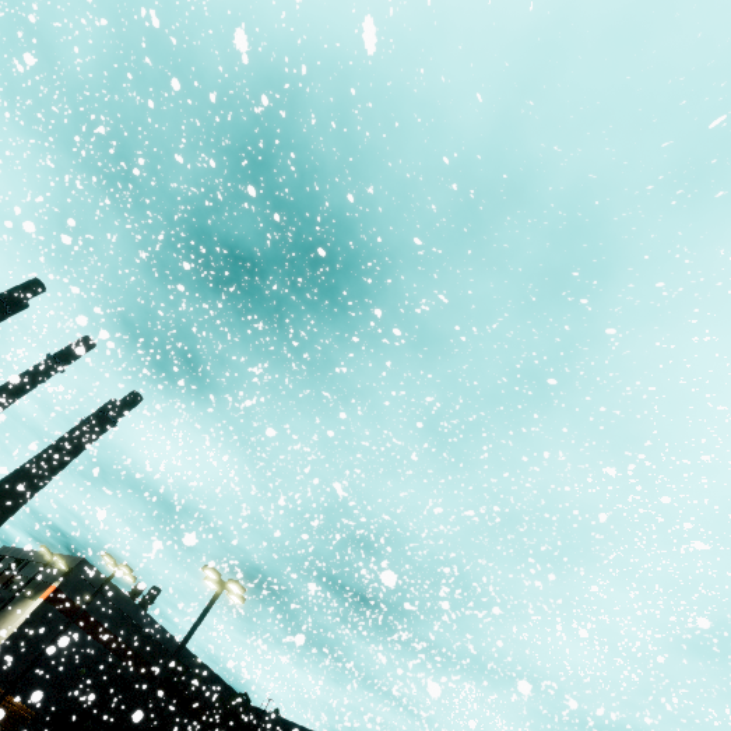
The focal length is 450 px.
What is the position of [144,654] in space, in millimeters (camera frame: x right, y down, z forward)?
(-18192, 23973, 35167)

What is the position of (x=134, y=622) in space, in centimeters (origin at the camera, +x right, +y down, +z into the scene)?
(-1893, 2126, 3517)

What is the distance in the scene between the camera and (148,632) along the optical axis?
35.6m

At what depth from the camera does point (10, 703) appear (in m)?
23.7

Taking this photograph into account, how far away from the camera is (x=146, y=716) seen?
3419cm

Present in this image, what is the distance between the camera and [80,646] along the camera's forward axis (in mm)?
31994

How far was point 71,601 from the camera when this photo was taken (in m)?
32.2

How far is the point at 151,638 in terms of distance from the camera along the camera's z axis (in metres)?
35.9

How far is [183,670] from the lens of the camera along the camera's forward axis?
37.1 metres

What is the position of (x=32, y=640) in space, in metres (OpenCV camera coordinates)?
(-23.42, 19.53, 29.99)

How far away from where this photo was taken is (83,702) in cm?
3130

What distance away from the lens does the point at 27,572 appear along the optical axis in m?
37.4
